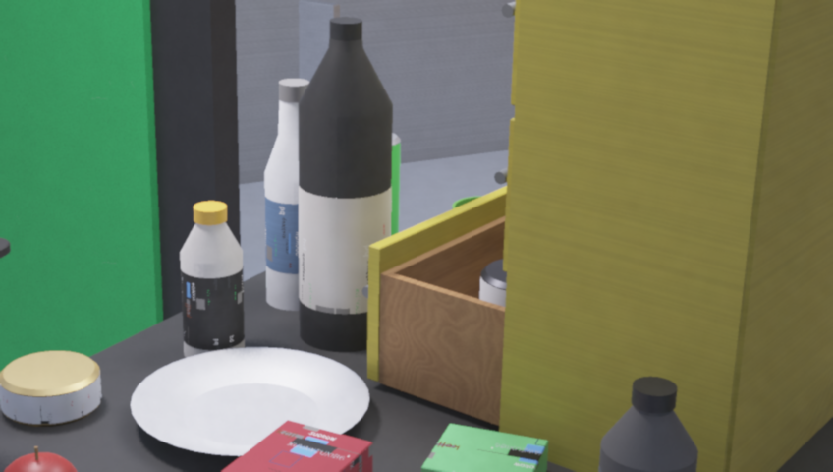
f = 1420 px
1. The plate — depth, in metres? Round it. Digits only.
1.3
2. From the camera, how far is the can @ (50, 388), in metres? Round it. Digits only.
1.2
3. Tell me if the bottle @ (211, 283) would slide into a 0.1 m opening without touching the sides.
yes
